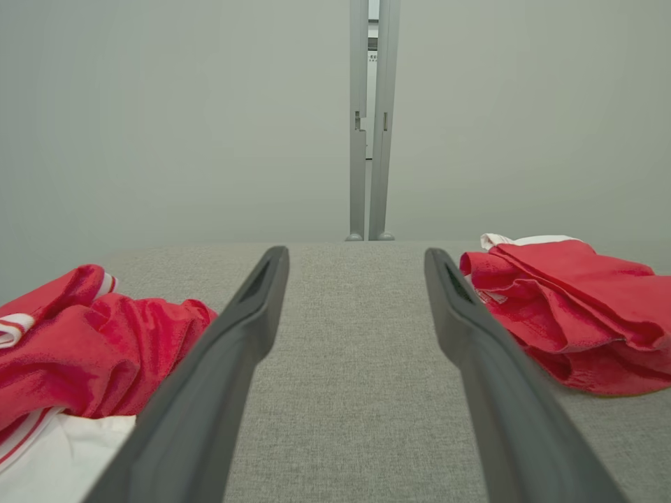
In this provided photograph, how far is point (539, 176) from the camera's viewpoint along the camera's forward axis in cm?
72.2

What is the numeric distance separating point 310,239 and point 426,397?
56.7 cm

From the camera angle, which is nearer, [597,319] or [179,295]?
[597,319]

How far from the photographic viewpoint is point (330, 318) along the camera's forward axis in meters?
0.315

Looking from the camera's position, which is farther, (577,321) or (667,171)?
(667,171)

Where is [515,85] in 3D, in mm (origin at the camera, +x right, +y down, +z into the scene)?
(348, -321, 633)

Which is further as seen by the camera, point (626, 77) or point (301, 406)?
point (626, 77)

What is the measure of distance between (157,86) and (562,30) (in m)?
0.745

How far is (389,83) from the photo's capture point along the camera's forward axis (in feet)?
2.078

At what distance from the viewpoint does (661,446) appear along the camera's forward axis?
204 millimetres

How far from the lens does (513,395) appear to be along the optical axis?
0.203ft

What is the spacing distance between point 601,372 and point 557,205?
0.644 metres

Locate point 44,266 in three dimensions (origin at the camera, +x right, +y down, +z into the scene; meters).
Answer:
(-0.641, 0.033, 0.755)

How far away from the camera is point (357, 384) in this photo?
0.252m

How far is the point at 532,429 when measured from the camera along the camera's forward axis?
5.6cm

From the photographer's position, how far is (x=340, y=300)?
1.114ft

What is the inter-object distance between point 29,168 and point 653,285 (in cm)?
94.7
